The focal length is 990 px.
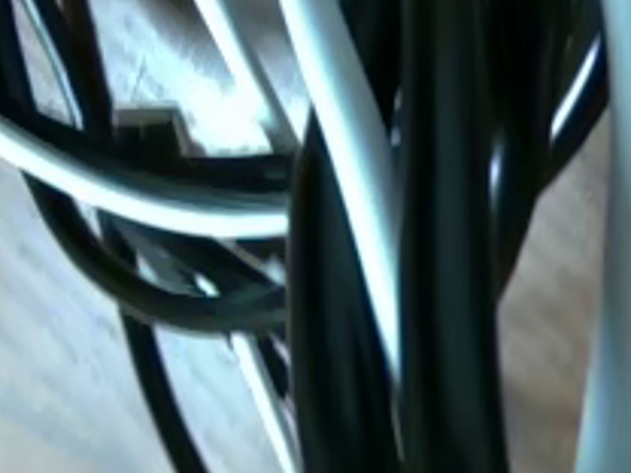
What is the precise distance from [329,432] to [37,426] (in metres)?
0.149

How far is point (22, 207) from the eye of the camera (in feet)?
0.580

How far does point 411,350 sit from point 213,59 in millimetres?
92

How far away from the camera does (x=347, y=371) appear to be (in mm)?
67

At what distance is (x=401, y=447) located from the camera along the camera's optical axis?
0.064m

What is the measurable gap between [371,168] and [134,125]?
9.1 cm

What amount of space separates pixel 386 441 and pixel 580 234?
3.13 inches

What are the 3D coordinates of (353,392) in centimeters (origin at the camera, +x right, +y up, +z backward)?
(0.3, -1.1, -6.6)

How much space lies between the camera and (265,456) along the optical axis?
180 mm

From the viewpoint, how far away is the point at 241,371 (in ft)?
0.564

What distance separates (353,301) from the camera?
2.71 inches

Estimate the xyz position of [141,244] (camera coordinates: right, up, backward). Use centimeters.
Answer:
(-2.4, -0.1, -14.8)

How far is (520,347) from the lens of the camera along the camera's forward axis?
14.8cm

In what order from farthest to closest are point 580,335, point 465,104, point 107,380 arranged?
point 107,380 > point 580,335 > point 465,104

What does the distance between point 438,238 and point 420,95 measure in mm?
11

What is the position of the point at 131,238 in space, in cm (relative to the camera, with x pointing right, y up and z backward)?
(-2.6, -0.1, -14.9)

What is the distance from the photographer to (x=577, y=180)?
0.132m

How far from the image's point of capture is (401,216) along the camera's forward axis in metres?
0.067

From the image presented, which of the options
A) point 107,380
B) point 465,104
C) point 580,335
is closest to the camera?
point 465,104

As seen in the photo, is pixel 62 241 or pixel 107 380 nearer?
pixel 62 241

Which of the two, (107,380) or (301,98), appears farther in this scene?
(107,380)

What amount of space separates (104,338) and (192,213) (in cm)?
6.2
